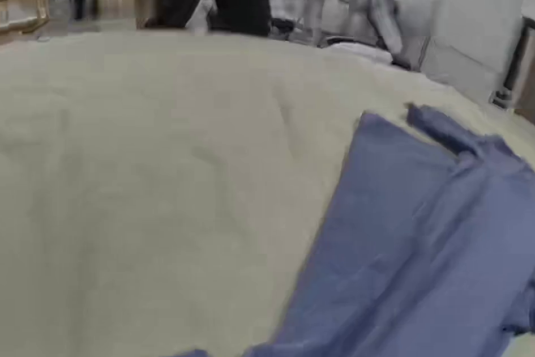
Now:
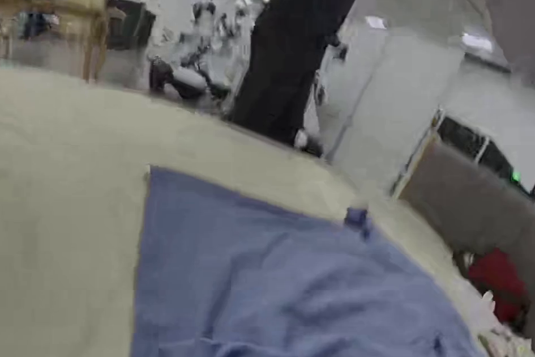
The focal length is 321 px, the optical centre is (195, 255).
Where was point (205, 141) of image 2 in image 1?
[313, 62]
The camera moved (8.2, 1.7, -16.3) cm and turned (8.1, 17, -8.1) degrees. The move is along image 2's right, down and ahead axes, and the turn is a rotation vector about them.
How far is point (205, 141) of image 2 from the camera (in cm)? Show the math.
Same point in image 1: (313, 62)
Lens distortion: too large to triangulate
Depth by eye: about 83.9 cm
